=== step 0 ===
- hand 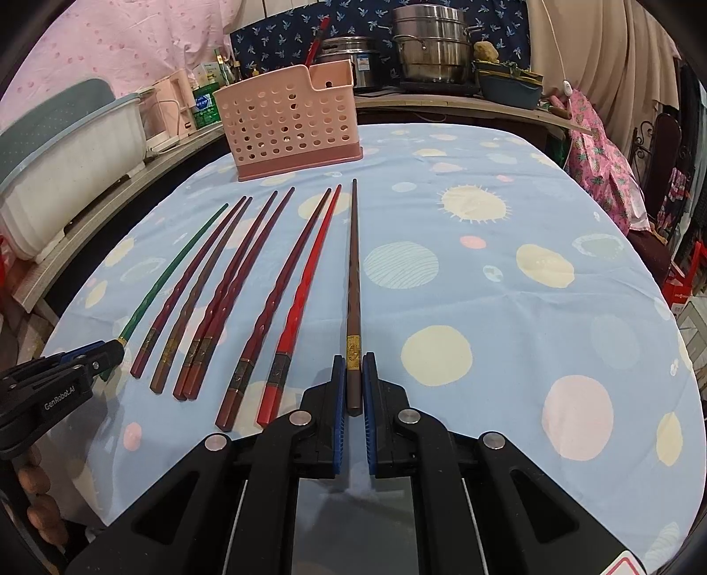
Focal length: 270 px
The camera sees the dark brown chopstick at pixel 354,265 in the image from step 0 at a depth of eighteen centimetres.
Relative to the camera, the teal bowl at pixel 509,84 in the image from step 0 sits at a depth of fifty-four centimetres.
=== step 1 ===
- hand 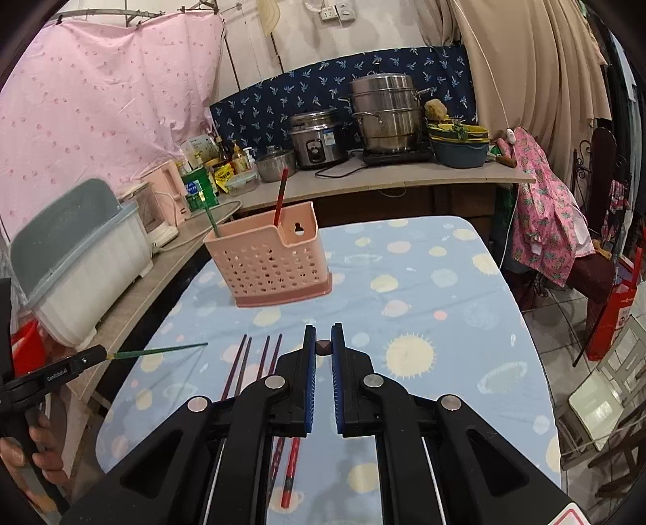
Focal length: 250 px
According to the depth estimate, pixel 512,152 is seventy-eight centimetres from the camera.
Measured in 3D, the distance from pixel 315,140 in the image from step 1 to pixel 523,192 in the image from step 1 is eighty-seven centimetres.
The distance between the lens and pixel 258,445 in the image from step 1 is five centimetres.
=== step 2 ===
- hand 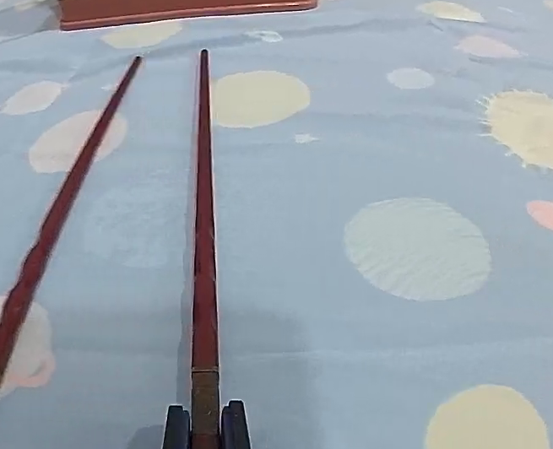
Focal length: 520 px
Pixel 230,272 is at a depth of sixteen centimetres.
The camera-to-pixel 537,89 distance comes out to twenty-five centimetres.
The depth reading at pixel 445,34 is thirty centimetres.
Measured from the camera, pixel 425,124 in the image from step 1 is eighty-six centimetres away.
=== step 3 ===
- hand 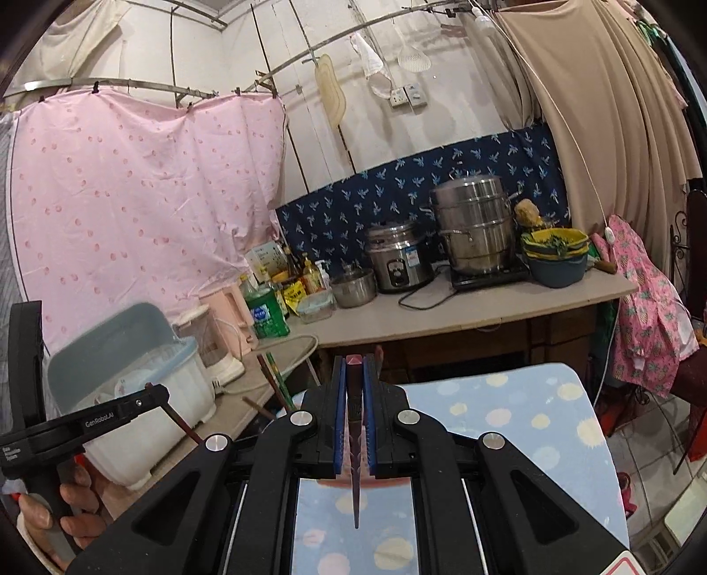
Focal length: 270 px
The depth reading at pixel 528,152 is eighty-seven centimetres.
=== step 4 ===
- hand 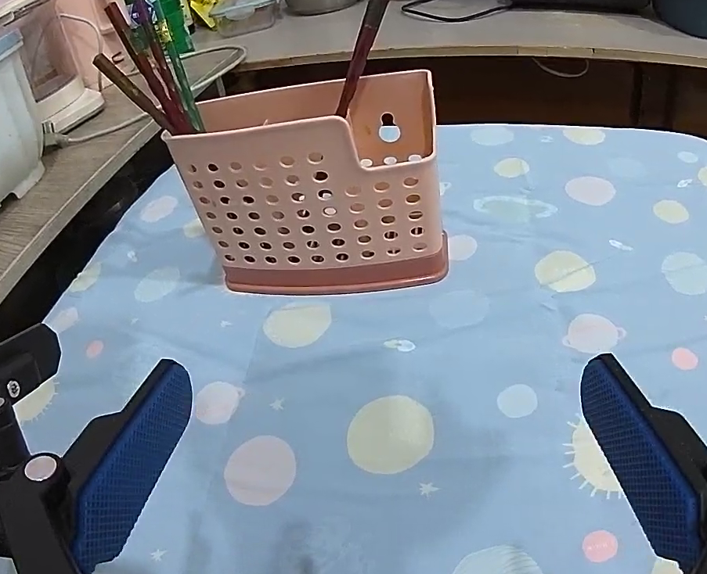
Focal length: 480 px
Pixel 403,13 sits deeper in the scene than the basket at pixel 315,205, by forty-eight centimetres.
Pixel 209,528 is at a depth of twenty-six centimetres.
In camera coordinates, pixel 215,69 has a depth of sixty-six centimetres.
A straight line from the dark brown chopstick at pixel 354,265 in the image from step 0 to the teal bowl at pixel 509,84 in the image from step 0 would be eighty-six centimetres long.
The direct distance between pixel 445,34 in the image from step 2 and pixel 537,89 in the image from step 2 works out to seven centimetres.
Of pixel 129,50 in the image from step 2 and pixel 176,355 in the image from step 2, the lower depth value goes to pixel 176,355 in the image from step 2.
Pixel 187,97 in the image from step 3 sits eighty-eight centimetres from the camera.
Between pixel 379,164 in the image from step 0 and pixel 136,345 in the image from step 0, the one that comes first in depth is pixel 136,345 in the image from step 0.
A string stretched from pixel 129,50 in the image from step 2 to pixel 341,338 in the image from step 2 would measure twenty-three centimetres.
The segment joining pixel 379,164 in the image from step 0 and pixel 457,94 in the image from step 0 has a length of seventy-four centimetres.
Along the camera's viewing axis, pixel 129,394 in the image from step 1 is thirty-one centimetres out.
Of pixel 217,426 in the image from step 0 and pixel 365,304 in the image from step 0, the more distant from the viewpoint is pixel 365,304 in the image from step 0.
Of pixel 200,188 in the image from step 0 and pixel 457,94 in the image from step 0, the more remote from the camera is pixel 457,94 in the image from step 0.
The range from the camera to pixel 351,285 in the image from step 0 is sixteen centimetres.
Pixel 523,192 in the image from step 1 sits sixty-nine centimetres from the camera.
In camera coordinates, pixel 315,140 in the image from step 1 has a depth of ninety-five centimetres.
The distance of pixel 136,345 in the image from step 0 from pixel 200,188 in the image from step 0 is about thirty-one centimetres.
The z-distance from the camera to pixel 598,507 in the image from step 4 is twenty-two centimetres.
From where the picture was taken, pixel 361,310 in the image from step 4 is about thirty-six centimetres away.
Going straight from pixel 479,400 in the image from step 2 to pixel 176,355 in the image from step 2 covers eight centimetres.
